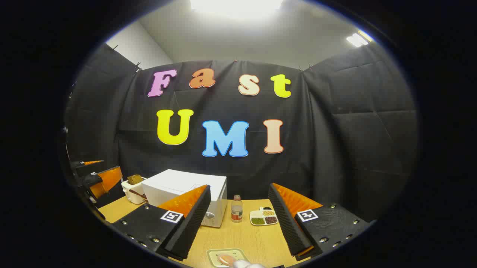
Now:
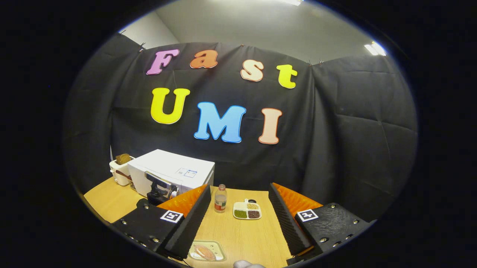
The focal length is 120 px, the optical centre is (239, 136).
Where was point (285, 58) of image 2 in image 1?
[277, 68]
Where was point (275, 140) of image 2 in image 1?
[280, 148]
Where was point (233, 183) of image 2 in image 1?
[248, 194]
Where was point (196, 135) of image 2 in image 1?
[204, 153]
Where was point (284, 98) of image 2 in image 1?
[282, 108]
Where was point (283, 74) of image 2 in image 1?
[278, 84]
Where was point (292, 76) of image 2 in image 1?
[286, 85]
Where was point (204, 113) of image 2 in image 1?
[210, 131]
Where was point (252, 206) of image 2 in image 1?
[267, 213]
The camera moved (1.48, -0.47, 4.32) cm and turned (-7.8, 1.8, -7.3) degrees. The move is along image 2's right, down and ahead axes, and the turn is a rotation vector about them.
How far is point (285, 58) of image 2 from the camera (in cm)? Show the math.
Same point in image 1: (277, 68)
Lens distortion: too large to triangulate
Estimated depth ≈ 83.3 cm
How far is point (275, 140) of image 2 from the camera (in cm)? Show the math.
Same point in image 1: (280, 148)
Lens distortion: small
With the camera's turn undone = (280, 148) rotated by (7.8, -1.8, 7.3) degrees = (275, 136)
Shift in y = 136 − 140 = -4 px, too small to triangulate
Estimated depth ≈ 88.1 cm
